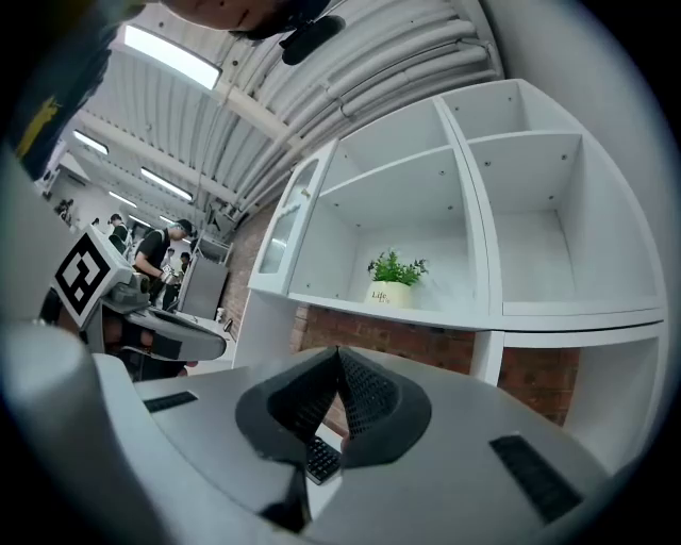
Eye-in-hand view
point 291,288 camera depth	40.6 centimetres
deeper object, point 402,356 vs point 247,203	point 247,203
camera depth of the potted plant seen at 394,279	39.4 centimetres
Euclidean distance the potted plant seen at 394,279 to point 247,203	275.0 centimetres
point 402,356 → point 478,247 length	40.3 centimetres
